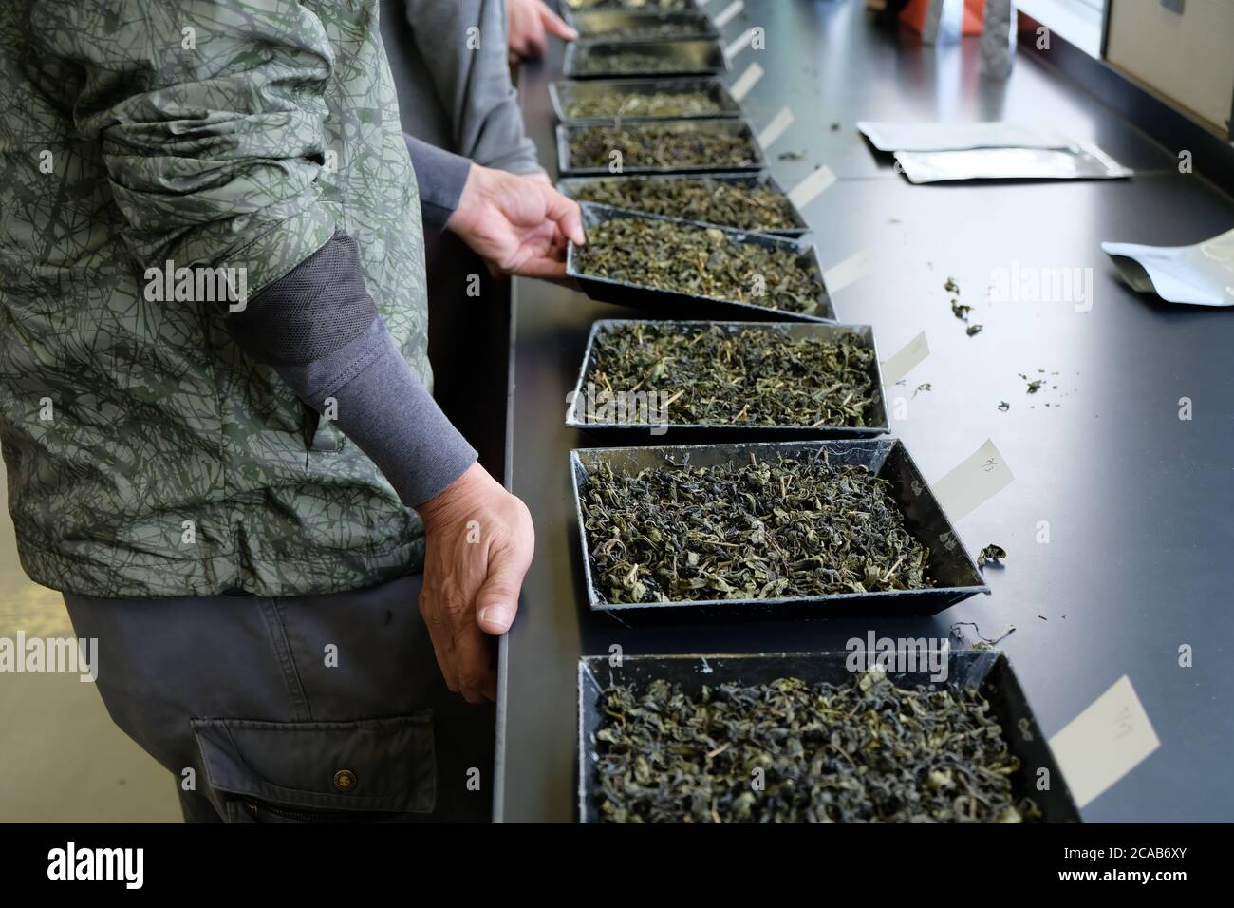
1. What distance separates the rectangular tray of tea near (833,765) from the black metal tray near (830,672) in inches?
about 2.7 in
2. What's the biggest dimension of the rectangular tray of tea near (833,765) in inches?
about 10.3 in
